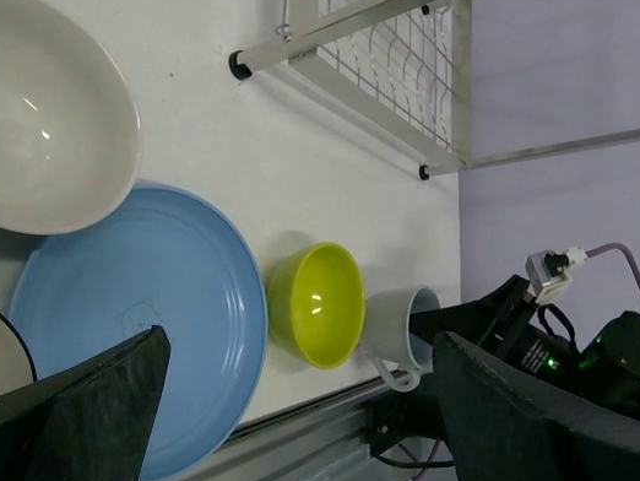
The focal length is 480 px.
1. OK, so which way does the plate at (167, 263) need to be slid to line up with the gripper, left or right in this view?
right
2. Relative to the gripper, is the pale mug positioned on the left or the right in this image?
right
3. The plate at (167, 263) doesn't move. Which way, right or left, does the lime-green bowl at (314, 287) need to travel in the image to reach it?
left
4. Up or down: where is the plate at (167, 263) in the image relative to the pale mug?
up
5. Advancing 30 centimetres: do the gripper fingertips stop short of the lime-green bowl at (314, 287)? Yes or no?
no
